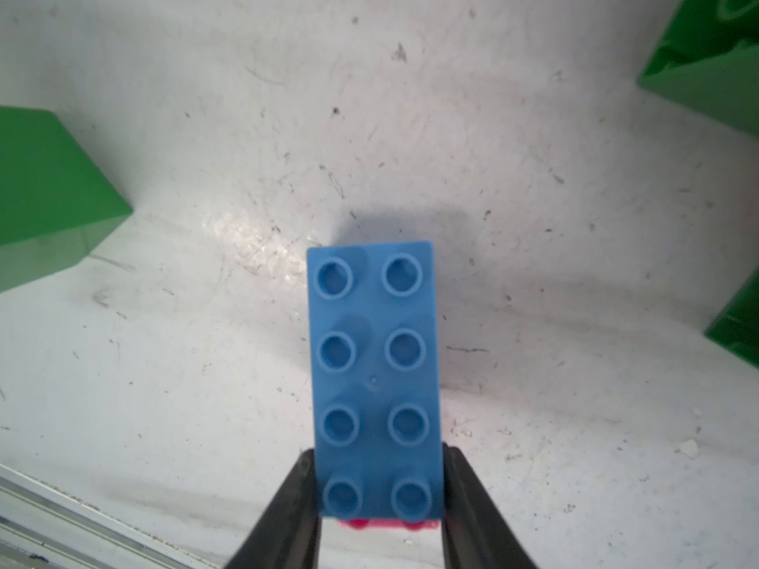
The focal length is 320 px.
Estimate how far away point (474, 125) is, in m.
0.084
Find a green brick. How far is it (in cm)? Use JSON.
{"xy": [29, 204], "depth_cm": 7.3}
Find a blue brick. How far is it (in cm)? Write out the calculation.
Pixel: (374, 361)
Endpoints: (313, 386), (438, 380)
Size in the image = sqrt((438 - 313)^2 + (386 - 380)^2) = 125 px
Real size: about 3.0 cm
Distance = focal length * real size / size in the image = 320 * 3.0 / 125 = 7.7 cm
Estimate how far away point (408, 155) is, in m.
0.087
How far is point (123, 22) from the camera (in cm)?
8.1
